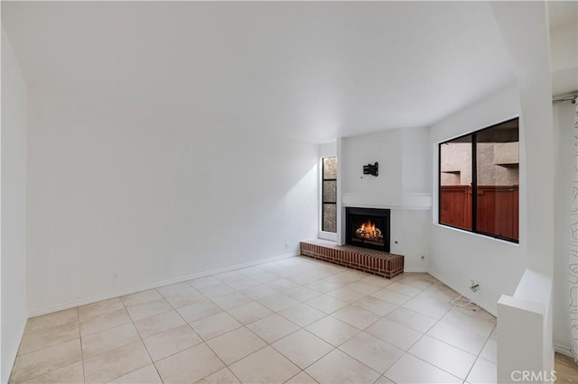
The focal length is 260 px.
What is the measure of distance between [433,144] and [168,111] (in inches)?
174

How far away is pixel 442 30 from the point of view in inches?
75.3

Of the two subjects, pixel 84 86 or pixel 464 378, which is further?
pixel 84 86

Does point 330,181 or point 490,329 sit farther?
point 330,181

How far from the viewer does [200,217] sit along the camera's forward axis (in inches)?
178

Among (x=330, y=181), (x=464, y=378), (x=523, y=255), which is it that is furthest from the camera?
(x=330, y=181)

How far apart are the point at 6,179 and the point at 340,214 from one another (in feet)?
16.5

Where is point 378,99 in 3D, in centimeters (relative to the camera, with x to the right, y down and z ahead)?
(115, -118, 337)

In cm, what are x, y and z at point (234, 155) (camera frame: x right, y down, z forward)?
(-102, -68, 494)

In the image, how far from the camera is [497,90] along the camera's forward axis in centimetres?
303

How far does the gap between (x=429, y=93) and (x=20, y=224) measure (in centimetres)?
473

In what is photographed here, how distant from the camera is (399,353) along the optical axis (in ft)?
7.91

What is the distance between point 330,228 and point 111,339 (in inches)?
184

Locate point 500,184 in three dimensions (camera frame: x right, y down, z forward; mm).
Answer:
(2563, -93, 3195)

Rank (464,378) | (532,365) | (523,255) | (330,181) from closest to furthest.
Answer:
(532,365)
(464,378)
(523,255)
(330,181)

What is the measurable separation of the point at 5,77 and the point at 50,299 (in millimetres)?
2556

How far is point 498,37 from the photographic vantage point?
6.50 ft

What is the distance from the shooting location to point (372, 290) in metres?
3.92

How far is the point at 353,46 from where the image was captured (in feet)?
7.01

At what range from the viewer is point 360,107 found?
12.2ft

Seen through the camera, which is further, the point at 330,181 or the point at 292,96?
the point at 330,181

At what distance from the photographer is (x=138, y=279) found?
3.89m

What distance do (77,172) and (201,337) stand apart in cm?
263
